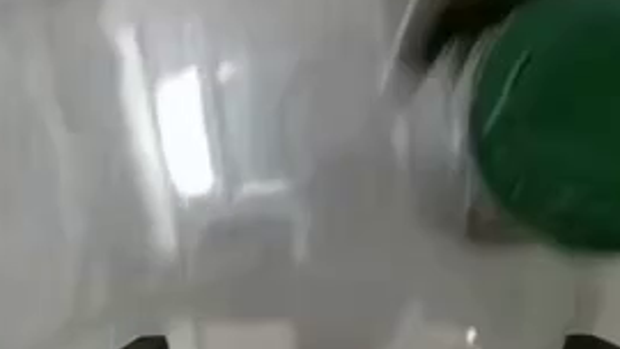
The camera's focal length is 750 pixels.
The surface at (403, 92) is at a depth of 0.240 metres.
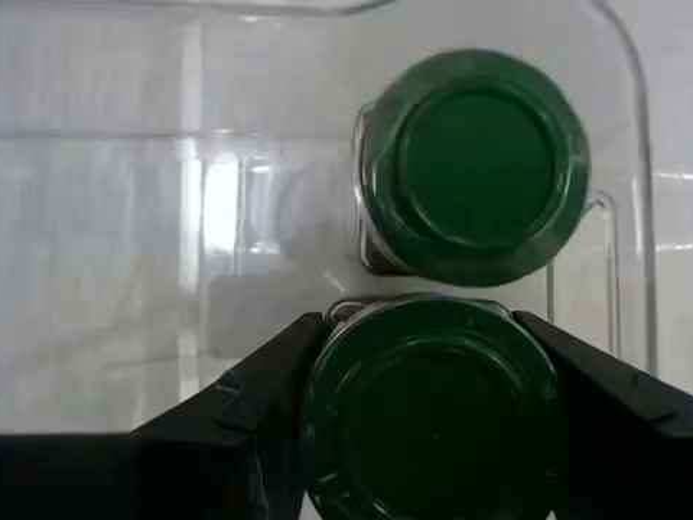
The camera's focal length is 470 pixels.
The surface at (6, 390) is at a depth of 0.194 metres.
